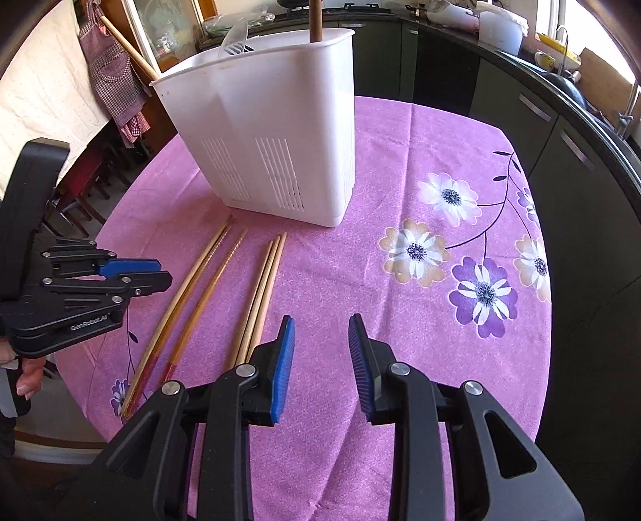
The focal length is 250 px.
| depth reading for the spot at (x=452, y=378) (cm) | 14.7 |
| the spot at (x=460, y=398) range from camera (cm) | 6.3 |
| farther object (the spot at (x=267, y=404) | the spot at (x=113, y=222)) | spot at (x=113, y=222) |
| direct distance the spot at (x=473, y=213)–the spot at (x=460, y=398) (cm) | 20.9 |
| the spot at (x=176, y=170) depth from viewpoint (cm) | 30.8 |
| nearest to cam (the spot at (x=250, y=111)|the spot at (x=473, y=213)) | spot at (x=250, y=111) |
